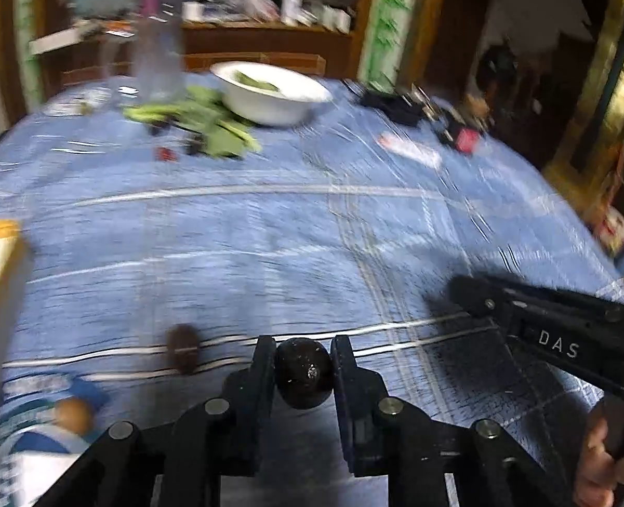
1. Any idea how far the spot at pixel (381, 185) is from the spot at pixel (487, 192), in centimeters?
16.3 cm
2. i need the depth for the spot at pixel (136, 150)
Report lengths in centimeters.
30.9 cm
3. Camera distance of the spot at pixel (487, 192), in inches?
14.1 in
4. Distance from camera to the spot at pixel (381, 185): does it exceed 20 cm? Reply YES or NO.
YES
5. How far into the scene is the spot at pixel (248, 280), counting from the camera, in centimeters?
20.6 cm
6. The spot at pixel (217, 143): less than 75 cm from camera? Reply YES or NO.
YES
